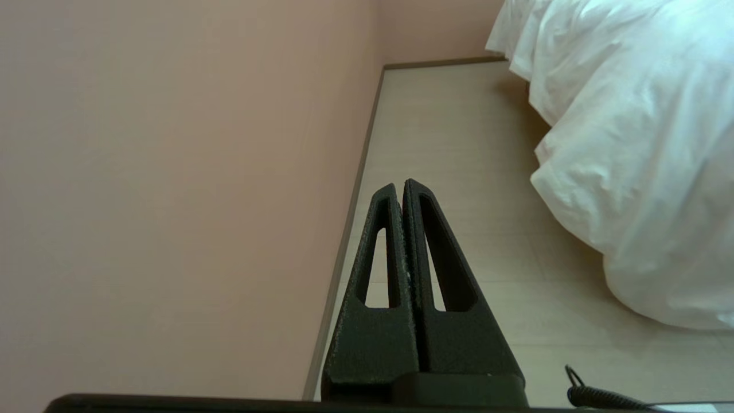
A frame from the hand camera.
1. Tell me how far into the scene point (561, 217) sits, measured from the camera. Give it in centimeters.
79.2
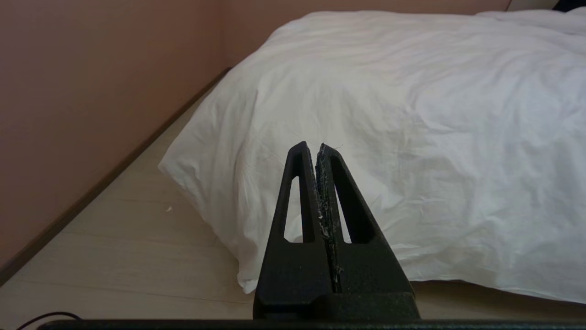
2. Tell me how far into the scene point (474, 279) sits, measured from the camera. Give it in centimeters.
65.1
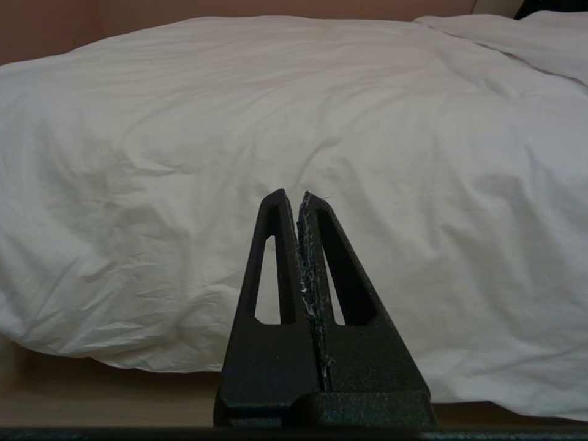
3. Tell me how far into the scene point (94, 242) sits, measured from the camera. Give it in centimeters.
55.9
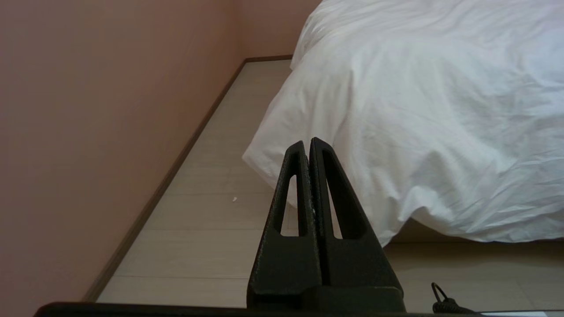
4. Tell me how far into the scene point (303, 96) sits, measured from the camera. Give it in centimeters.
68.1
